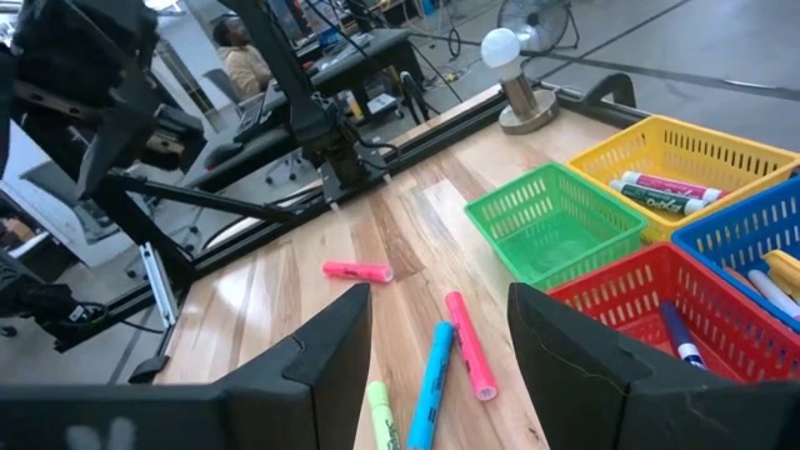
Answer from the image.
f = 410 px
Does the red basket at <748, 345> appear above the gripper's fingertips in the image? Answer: No.
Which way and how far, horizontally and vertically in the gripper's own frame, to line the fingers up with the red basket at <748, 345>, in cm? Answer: In gripper coordinates, pointing the fingers straight at the red basket at <748, 345> calls for a shift of 20.2 cm right and 9.9 cm down.
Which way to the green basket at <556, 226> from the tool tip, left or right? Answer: Right!
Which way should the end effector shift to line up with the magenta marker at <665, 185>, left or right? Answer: For the magenta marker at <665, 185>, it's right.
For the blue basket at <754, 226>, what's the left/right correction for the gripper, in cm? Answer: Approximately 25.0 cm right.
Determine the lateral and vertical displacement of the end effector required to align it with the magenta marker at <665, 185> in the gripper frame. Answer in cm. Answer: Shift 24.6 cm right and 4.4 cm down.
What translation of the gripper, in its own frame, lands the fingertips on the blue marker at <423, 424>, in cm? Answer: Move 0.6 cm right, 19.7 cm down and 14.3 cm forward.
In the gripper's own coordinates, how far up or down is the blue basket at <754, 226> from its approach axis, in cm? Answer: The TCP, moving up or down in the end effector's frame to center on the blue basket at <754, 226>, needs to go 4.9 cm down.
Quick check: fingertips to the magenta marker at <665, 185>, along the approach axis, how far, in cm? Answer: About 28.6 cm along the axis.
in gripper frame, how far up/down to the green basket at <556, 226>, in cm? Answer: Move 10.0 cm down.
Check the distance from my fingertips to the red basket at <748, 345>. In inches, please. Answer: Close to 9.9 in.
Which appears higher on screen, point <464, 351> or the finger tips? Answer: The finger tips are higher in the image.
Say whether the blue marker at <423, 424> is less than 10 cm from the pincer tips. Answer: No
